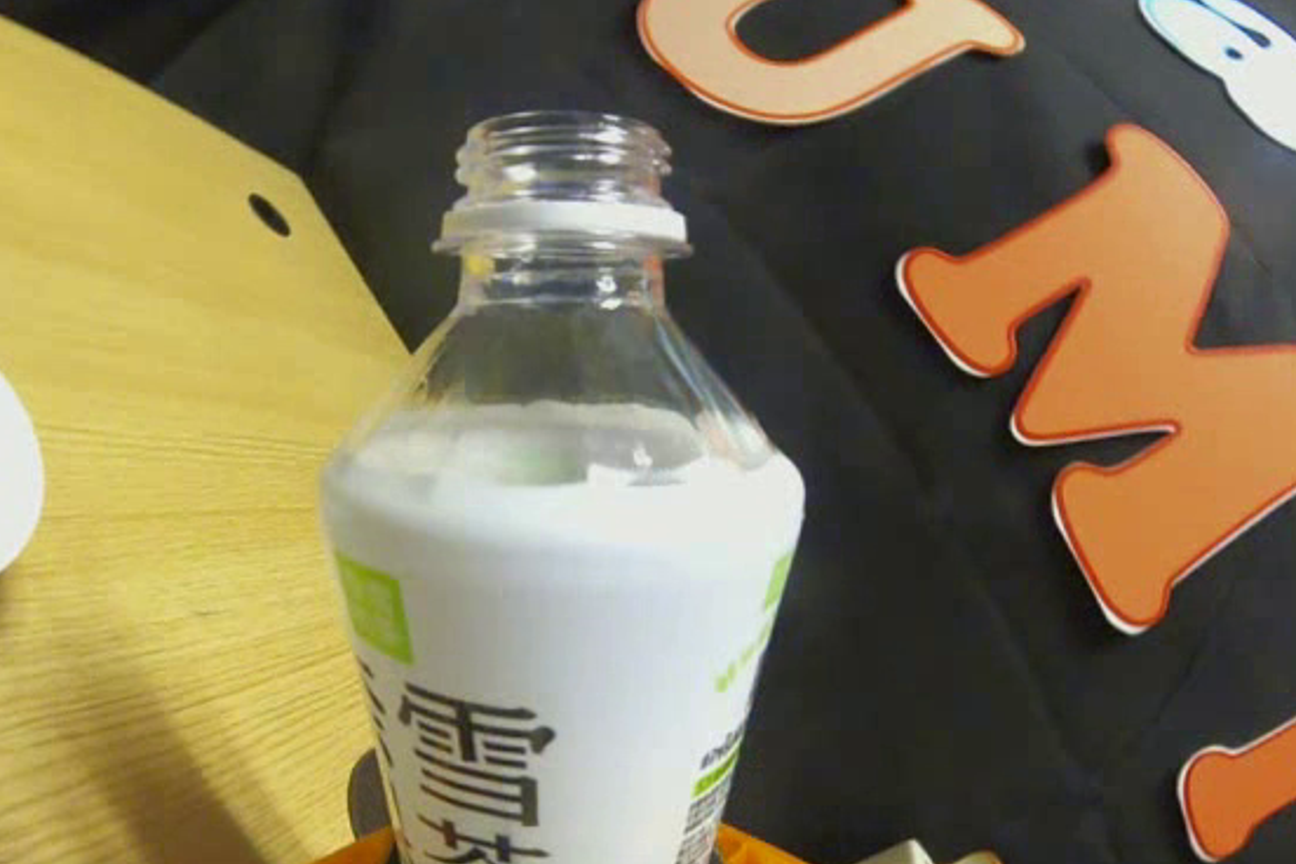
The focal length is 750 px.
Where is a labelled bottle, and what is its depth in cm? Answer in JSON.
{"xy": [555, 494], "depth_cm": 7.2}
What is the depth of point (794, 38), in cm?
48.0
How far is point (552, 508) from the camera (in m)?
0.071
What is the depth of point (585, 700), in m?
0.077
